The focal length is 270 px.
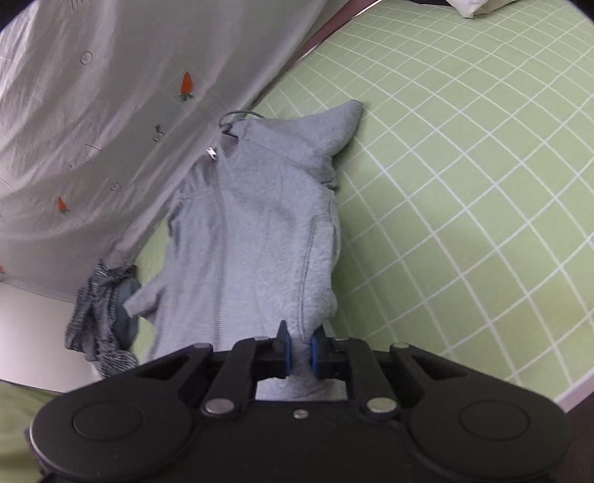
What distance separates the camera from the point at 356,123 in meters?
0.320

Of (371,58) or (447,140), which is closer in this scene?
(447,140)

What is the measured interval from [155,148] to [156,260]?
0.277 metres

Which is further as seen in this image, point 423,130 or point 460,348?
point 423,130

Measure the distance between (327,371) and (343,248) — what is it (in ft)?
0.665

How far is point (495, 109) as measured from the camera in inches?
8.13

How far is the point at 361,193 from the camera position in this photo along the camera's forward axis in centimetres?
29.0

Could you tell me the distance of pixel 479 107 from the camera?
219 millimetres

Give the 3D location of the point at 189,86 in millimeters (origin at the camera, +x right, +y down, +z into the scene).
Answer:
(-238, -358, 466)

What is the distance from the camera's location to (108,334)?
567 mm

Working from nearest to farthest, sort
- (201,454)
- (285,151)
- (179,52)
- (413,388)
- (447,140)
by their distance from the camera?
(201,454) → (413,388) → (447,140) → (285,151) → (179,52)

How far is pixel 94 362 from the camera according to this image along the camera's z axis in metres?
0.554

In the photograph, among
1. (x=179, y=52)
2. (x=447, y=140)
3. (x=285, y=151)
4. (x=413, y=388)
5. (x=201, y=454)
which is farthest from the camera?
(x=179, y=52)

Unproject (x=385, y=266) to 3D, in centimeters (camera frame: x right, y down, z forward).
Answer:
(7.7, 0.8, 24.7)

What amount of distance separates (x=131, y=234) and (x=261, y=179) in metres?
0.616

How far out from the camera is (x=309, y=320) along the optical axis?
12.8 cm

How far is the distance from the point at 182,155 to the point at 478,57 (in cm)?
64.0

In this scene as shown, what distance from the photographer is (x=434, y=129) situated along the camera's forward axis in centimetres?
25.0

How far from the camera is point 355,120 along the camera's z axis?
0.318m

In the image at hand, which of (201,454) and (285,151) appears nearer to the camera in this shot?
(201,454)

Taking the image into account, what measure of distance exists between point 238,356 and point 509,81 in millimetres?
361

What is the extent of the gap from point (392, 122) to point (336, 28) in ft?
1.230

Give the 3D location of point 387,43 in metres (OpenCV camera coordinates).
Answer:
(0.140, -0.352, 0.340)
